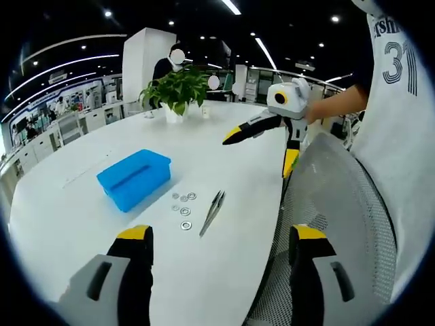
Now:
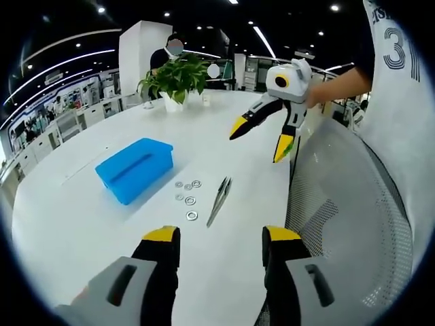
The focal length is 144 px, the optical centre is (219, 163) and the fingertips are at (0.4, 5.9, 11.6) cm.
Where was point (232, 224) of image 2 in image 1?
[223, 235]
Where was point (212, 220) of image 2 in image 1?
[204, 230]
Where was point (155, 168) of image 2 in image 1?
[154, 178]
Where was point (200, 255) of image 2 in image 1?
[194, 262]
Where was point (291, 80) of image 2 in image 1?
[290, 97]
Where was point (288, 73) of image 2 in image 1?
[287, 90]
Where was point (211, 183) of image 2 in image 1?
[205, 195]
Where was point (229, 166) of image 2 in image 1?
[224, 179]
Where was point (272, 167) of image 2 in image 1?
[266, 181]
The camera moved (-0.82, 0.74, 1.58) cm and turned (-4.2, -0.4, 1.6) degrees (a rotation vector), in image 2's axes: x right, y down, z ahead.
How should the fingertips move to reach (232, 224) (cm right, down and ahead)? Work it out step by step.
Match in image 1: (223, 235)
Lens distortion: small
Corrected for the turn = (223, 235) rotated by (4.2, 0.4, -1.6) degrees = (226, 222)
Shift in x = 226 - 232 = -6 px, too small to triangulate
Depth by eye ≈ 21.3 cm
Right of the camera ≈ 1.9 cm
Down from the camera ≈ 9.6 cm
Offset = (right, down, depth) - fingertips = (1.9, 9.6, 21.3) - (0.4, 5.9, 11.6) = (1.5, 3.7, 9.7) cm
Between the fingers? no
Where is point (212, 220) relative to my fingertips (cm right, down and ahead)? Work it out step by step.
Match in image 1: (204, 230)
Lens distortion: small
Corrected for the turn = (204, 230) rotated by (4.2, 0.4, -1.6) degrees = (207, 218)
Shift in x = 207 - 212 = -5 px, too small to triangulate
Depth by eye ≈ 21.8 cm
Right of the camera ≈ -1.2 cm
Down from the camera ≈ 9.1 cm
Offset = (right, down, depth) - fingertips = (-1.2, 9.1, 21.8) - (0.4, 5.9, 11.6) = (-1.6, 3.2, 10.2) cm
Between the fingers? no
